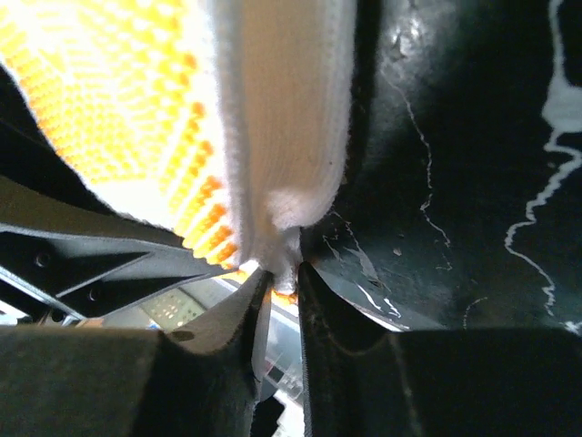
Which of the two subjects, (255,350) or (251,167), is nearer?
(251,167)

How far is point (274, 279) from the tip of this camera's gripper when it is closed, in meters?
0.017

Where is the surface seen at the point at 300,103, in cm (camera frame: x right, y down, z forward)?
(0.2, -2.3, 6.8)

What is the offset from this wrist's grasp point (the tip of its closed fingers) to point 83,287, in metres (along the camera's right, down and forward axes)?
(-0.095, 0.011, 0.016)

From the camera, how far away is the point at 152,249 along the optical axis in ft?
0.490

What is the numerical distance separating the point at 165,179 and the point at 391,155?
0.051 m

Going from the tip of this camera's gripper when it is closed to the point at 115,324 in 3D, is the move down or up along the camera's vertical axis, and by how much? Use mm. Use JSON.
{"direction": "down", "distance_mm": 212}

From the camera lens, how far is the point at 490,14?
4.3 centimetres

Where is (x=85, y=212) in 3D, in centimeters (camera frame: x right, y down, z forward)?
(-8.1, -0.4, 14.0)

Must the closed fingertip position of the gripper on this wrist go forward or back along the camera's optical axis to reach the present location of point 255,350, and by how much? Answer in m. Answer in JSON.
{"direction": "back", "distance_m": 0.047}

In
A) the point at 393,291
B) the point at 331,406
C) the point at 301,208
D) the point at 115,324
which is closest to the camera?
the point at 331,406

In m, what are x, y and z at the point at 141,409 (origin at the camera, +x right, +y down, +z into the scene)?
(-0.014, 0.018, 0.033)

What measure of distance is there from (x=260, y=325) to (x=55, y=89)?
92 millimetres

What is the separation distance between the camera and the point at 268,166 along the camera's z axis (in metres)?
0.079

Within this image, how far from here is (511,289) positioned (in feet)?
0.266

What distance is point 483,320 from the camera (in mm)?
99

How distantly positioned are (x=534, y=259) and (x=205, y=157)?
6.9 cm

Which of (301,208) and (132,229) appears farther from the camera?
(132,229)

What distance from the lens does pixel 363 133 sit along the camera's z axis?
0.073 meters

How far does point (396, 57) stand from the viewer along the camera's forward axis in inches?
2.20

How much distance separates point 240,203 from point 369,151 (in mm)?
32

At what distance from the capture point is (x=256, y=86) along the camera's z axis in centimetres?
6.2

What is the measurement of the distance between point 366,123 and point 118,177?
8.6 centimetres

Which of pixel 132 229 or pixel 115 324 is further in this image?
pixel 115 324

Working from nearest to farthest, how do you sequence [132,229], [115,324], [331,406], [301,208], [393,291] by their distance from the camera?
[331,406]
[301,208]
[393,291]
[132,229]
[115,324]

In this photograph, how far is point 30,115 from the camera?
141 millimetres

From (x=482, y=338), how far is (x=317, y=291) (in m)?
0.074
